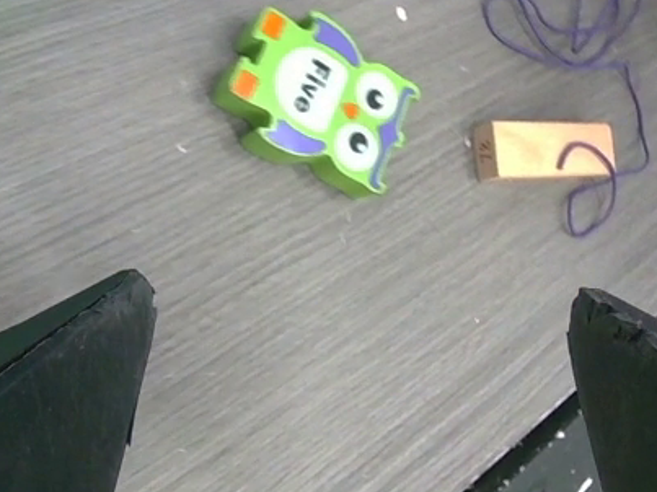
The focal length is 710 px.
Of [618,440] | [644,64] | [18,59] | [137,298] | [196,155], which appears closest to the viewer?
[618,440]

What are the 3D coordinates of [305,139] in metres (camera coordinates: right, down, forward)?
(-0.008, -0.038, 0.250)

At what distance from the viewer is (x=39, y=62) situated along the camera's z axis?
229mm

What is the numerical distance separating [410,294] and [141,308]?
15.9cm

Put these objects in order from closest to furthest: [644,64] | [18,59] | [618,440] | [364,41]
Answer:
[618,440], [18,59], [364,41], [644,64]

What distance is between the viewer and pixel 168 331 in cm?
24.3

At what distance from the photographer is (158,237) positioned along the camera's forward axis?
0.243m

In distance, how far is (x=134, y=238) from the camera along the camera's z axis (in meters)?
0.240

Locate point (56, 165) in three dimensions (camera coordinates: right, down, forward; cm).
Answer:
(-8.7, -2.6, 22.9)

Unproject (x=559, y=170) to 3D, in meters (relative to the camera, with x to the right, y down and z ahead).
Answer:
(0.105, -0.034, 0.312)

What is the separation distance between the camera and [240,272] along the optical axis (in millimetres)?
256

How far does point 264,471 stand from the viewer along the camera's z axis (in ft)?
0.839

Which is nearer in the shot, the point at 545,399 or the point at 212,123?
the point at 212,123

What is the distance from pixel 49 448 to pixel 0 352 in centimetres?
1.6

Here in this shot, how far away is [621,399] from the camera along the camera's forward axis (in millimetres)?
116

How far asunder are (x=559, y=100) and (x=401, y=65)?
92mm

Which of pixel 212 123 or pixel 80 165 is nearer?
pixel 80 165

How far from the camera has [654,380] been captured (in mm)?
103

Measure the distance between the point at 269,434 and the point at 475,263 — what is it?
11.4 cm

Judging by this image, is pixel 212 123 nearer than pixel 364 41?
Yes

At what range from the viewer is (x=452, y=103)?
1.000ft

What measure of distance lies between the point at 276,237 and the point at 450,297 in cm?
8.3

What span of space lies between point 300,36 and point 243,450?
0.148 meters
